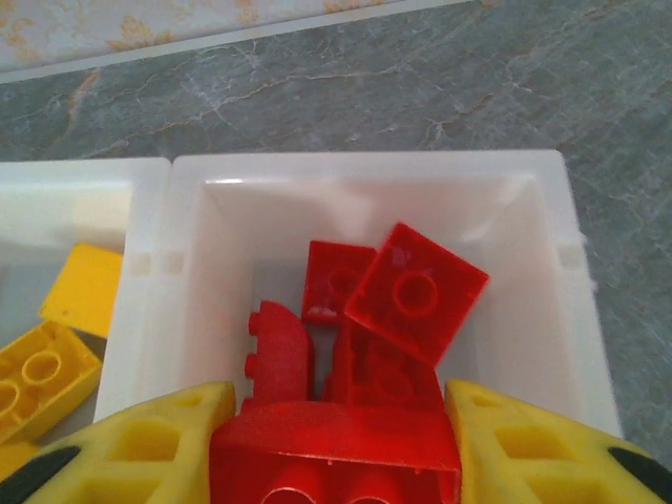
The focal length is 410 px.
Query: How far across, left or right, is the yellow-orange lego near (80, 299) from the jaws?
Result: It's 10.0cm to the left.
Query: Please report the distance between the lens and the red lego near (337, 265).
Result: That's 15.4cm.
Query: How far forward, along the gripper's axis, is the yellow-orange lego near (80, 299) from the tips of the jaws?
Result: Estimated 6.3cm.
